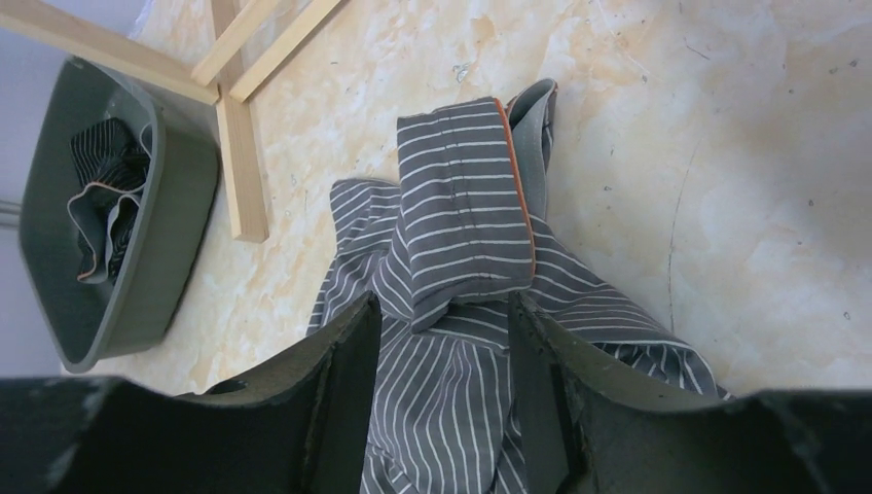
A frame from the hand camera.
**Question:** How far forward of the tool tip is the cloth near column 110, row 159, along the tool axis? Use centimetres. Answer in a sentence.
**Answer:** The forward offset of the cloth near column 110, row 159 from the gripper's fingertips along the tool axis is 26.1 centimetres.

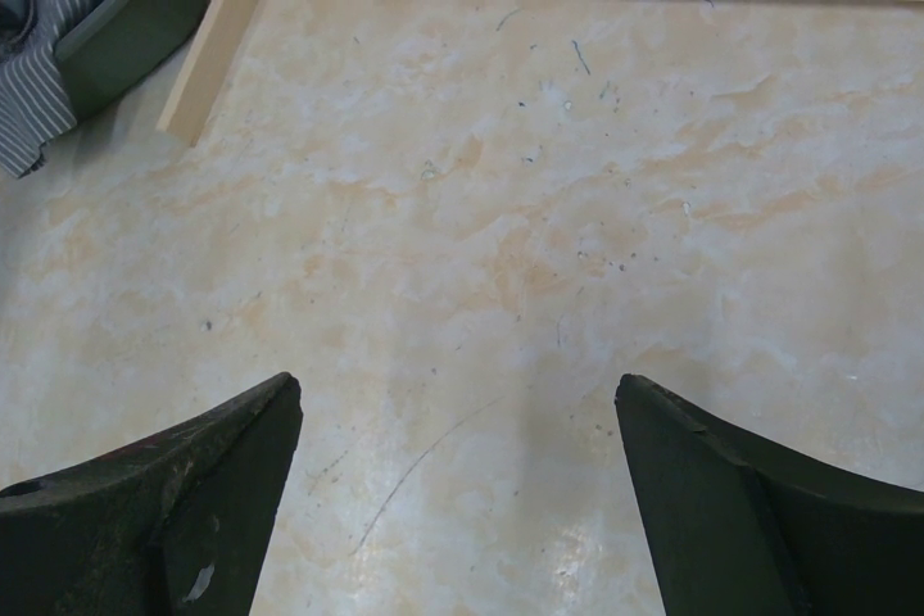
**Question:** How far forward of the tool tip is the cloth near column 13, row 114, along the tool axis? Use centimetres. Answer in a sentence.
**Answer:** The forward offset of the cloth near column 13, row 114 from the gripper's fingertips along the tool axis is 27.1 centimetres.

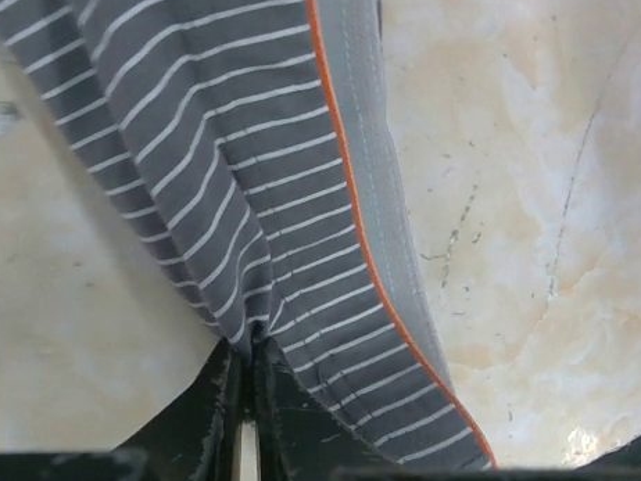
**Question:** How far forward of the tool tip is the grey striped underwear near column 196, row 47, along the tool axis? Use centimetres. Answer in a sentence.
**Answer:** The forward offset of the grey striped underwear near column 196, row 47 from the gripper's fingertips along the tool axis is 4.4 centimetres.

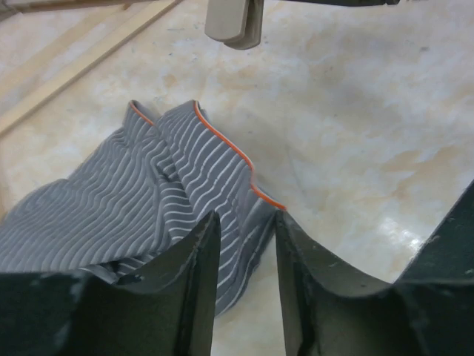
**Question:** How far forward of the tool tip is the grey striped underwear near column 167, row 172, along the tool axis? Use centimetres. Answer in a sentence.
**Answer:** The forward offset of the grey striped underwear near column 167, row 172 from the gripper's fingertips along the tool axis is 7.3 centimetres.

